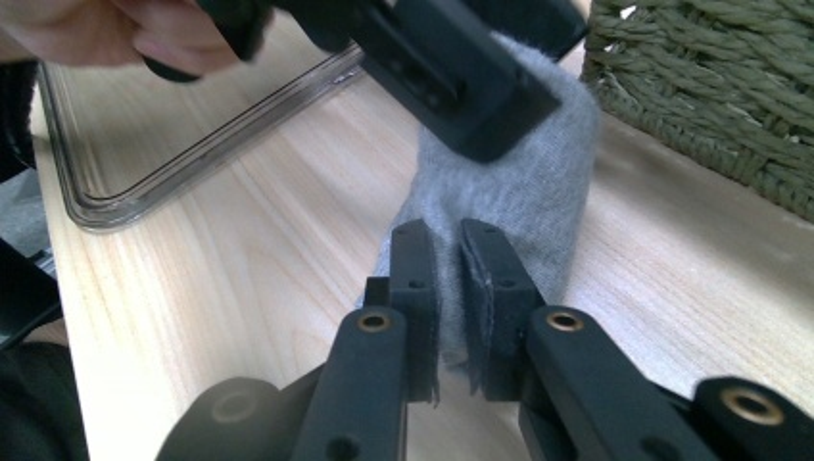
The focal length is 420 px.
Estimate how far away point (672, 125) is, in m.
0.13
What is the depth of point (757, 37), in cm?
9.8
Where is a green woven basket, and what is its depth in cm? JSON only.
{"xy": [699, 68], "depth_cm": 11.2}
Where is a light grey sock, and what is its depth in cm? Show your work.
Location: (521, 193)
Endpoints: (412, 186), (576, 224)
Size in pixels = sqrt((576 - 412)^2 + (224 - 186)^2) = 168 px
True size: about 4.0 cm
Depth = focal length * true size / size in pixels = 420 * 4.0 / 168 = 10.0 cm
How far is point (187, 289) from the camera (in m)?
0.15
